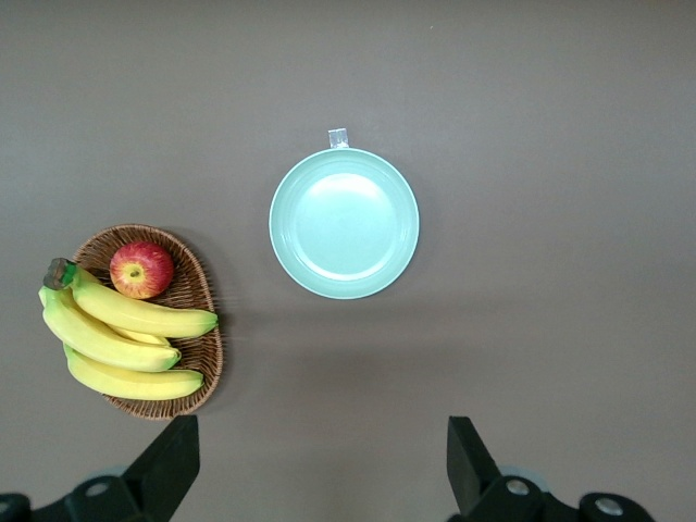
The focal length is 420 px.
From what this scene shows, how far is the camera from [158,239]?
0.563 metres

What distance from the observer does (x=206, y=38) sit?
55.5cm

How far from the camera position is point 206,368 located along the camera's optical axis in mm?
596

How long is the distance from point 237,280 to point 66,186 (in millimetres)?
276

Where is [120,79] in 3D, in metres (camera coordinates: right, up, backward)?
(-0.315, 0.253, -0.568)

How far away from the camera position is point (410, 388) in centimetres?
60.1

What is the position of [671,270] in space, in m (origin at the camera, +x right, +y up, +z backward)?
(0.429, -0.006, -0.560)

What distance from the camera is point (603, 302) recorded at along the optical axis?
571mm

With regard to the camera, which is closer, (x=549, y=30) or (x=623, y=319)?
(x=549, y=30)

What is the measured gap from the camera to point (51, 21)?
22.17 inches

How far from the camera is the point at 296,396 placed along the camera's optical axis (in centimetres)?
61.3

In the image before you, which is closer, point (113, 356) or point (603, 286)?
point (113, 356)

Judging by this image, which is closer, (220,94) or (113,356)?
(113,356)

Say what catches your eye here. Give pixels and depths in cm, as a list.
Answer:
- red apple (141, 271): 53.3 cm
- mint-green plate (344, 222): 56.9 cm
- brown wicker basket (201, 288): 57.2 cm
- small white tag (337, 138): 56.3 cm

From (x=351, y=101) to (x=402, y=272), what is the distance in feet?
0.780

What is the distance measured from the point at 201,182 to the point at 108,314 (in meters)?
0.210

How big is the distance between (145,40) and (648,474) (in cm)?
92.4

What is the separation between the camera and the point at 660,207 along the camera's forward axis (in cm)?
55.1
